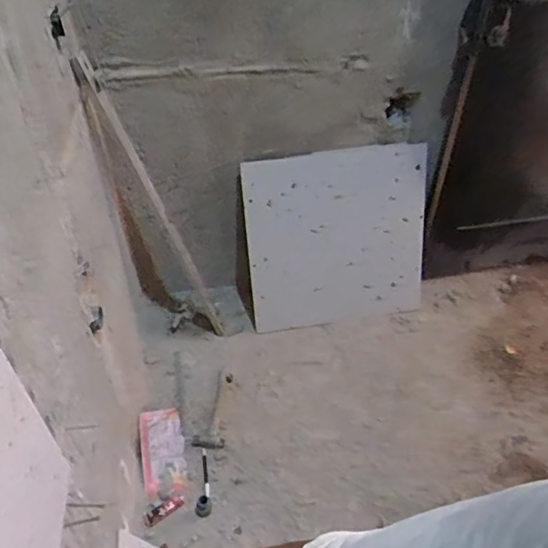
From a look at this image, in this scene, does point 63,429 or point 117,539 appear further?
point 117,539

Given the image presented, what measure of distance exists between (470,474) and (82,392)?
1.079 metres

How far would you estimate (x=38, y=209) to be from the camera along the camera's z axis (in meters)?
0.906

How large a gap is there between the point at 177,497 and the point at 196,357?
19.09 inches

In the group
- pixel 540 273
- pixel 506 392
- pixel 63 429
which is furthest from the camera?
pixel 540 273

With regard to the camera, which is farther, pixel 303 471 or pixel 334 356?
pixel 334 356

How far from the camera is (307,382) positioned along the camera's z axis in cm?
177.3

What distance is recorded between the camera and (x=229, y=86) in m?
1.536

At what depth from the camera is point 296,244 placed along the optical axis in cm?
175.8

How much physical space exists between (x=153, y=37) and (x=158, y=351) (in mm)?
989

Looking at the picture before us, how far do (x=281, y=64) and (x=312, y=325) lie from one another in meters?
0.833

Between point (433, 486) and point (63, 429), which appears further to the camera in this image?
point (433, 486)

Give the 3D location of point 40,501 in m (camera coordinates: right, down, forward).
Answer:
(-0.320, 0.312, 0.733)

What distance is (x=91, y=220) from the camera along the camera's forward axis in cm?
129.6

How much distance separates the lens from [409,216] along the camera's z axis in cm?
177.0

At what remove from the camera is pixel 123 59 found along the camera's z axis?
4.734ft

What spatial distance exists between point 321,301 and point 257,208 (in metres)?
0.378

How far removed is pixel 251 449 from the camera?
1.552 metres

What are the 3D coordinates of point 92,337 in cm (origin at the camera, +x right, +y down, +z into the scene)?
(-39.9, 13.9, 117.1)

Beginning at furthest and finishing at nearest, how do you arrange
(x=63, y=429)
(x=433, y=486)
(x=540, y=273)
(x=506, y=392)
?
(x=540, y=273)
(x=506, y=392)
(x=433, y=486)
(x=63, y=429)

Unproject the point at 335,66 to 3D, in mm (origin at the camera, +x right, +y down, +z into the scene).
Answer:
(165, -553, 1425)

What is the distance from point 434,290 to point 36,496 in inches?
60.06

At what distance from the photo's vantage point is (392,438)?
1561 millimetres
